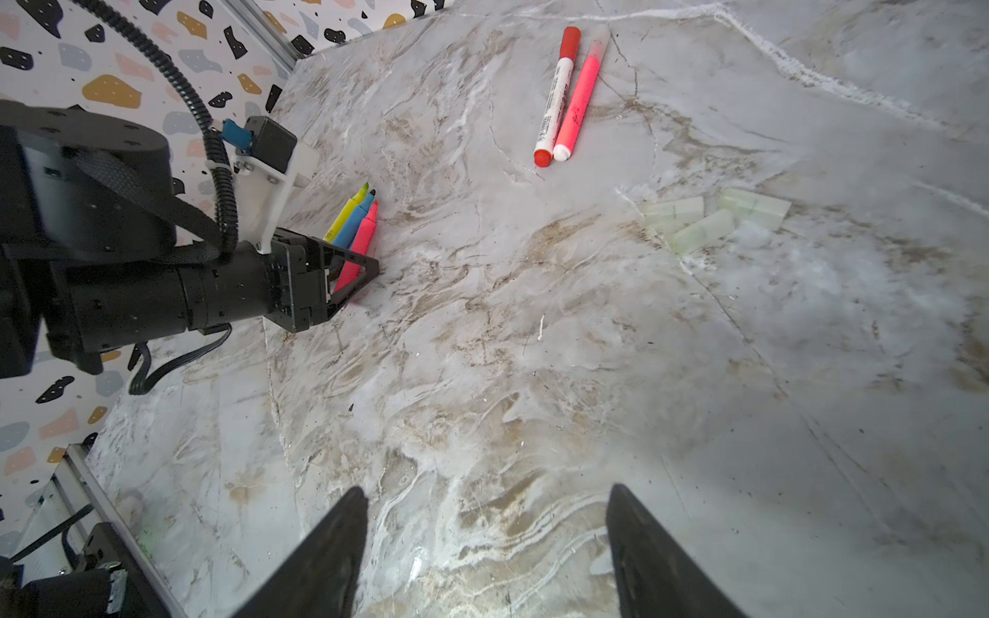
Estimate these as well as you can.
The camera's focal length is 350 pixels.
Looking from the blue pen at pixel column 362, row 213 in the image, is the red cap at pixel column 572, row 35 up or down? up
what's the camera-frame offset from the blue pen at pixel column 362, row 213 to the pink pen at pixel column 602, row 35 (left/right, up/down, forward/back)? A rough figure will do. right: 251 millimeters, up: 149 millimeters, back: 52 millimeters
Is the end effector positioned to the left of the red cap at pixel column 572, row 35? yes
